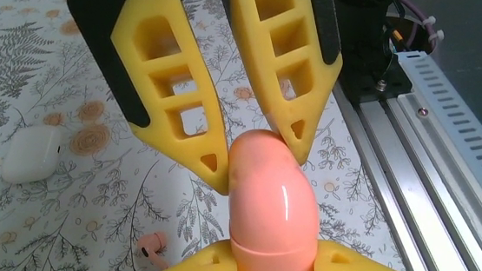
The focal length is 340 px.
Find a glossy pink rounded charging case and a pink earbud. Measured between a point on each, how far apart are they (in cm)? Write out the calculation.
Glossy pink rounded charging case: pixel (273, 203), depth: about 7.4 cm
Pink earbud: pixel (154, 242), depth: about 25.7 cm
Offset across the image: about 11.1 cm
Depth offset = 25.7 - 7.4 = 18.3 cm
Distance = sqrt(offset across the image^2 + depth offset^2) = sqrt(11.1^2 + 18.3^2) = 21.4 cm
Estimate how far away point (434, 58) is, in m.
0.404
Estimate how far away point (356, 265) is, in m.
0.074
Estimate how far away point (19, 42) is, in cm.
44.1
